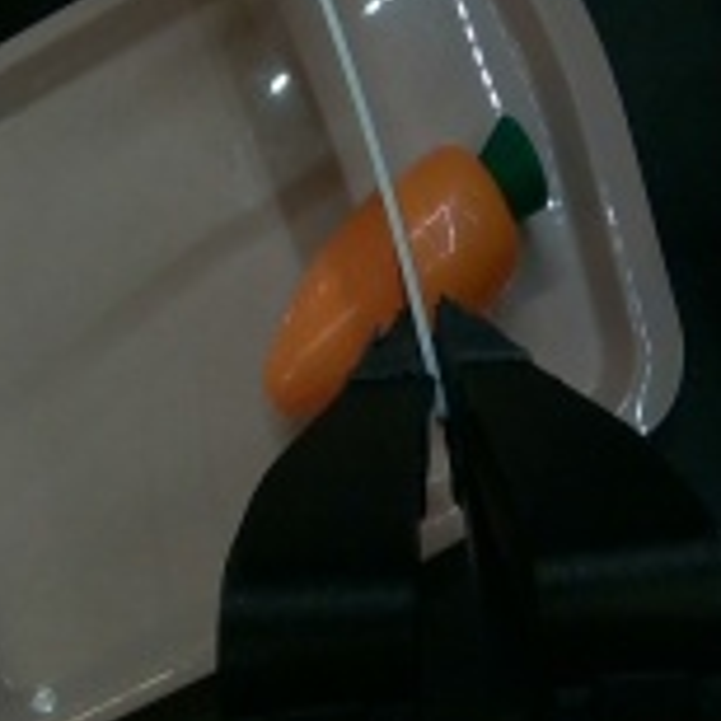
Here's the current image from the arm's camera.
- pixel (301, 489) compared to the carrot @ (451, 231), nearer: Pixel (301, 489)
- the pale pink board @ (86, 184) depth: 22.3 centimeters
- depth to pixel (596, 124): 19.4 centimeters
